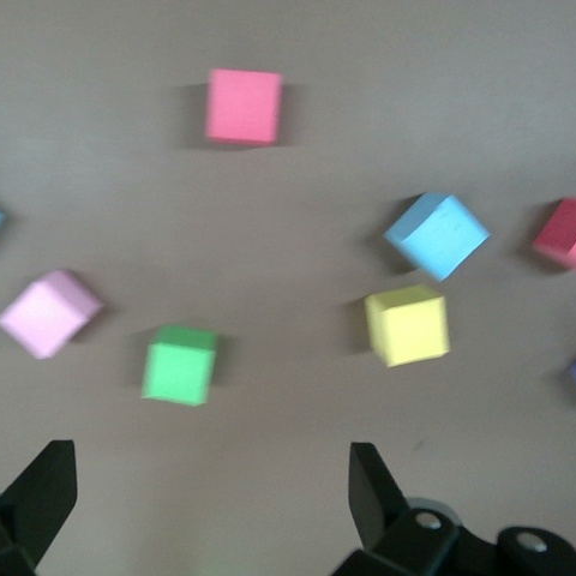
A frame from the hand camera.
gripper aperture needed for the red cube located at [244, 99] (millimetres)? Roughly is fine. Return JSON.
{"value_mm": 64}

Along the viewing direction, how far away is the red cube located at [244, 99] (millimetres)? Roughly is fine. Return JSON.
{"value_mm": 418}

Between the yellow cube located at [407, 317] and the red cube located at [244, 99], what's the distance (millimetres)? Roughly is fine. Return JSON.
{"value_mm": 267}

